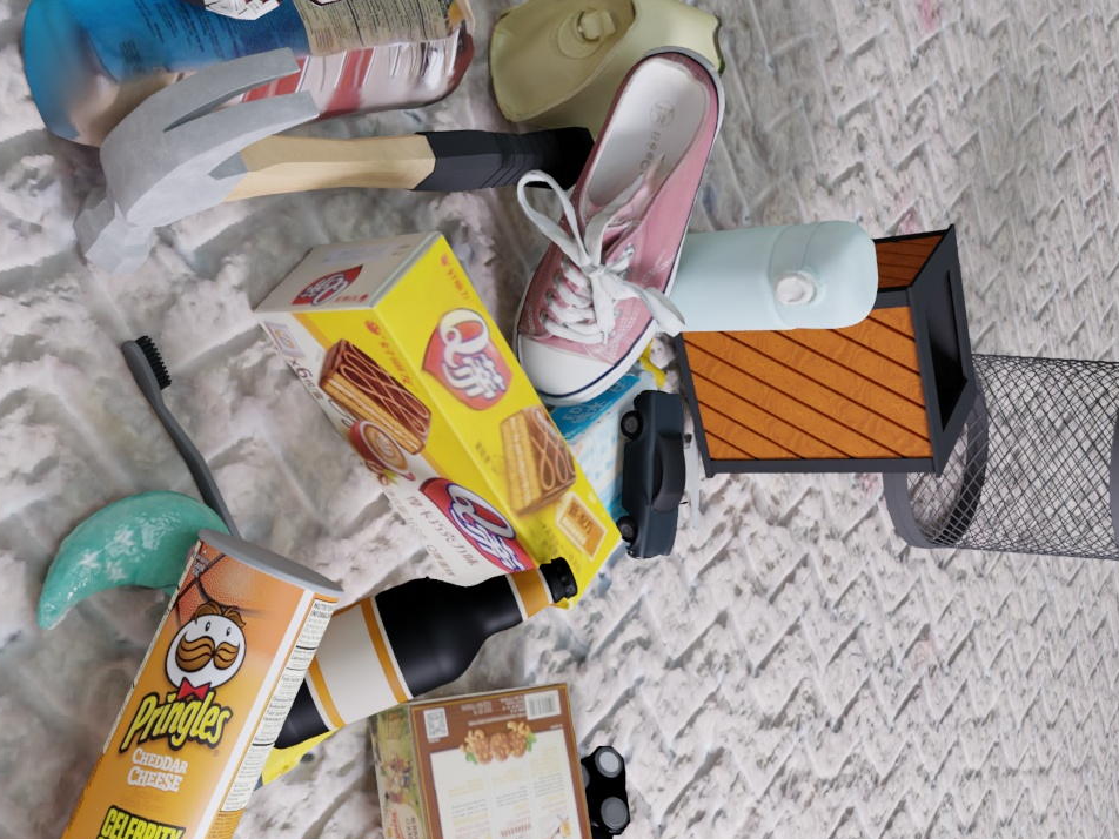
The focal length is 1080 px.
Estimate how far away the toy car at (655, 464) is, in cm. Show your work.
Edges: (654, 390), (649, 558)
True size ≈ 11.0 cm
Apparent size = sqrt((654 - 649)^2 + (558 - 390)^2) = 168 px
Depth = focal length * true size / apparent size = 1080 * 11.0 / 168 = 70.7 cm
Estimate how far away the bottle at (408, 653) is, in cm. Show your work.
Edges: (289, 710), (578, 586)
True size ≈ 17.0 cm
Apparent size = sqrt((578 - 289)^2 + (710 - 586)^2) = 314 px
Depth = focal length * true size / apparent size = 1080 * 17.0 / 314 = 58.5 cm
